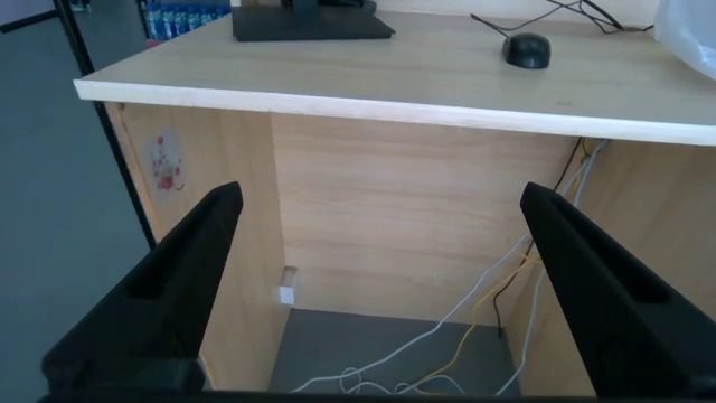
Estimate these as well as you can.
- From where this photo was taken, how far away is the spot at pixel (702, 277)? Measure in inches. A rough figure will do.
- 21in.
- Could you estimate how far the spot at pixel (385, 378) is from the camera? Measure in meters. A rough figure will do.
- 1.06m.
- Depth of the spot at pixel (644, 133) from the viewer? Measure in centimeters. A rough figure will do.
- 33cm.
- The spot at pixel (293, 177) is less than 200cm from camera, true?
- Yes.
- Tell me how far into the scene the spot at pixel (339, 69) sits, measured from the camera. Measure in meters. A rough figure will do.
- 0.40m.
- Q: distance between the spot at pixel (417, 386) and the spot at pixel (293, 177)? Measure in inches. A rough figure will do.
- 27in.
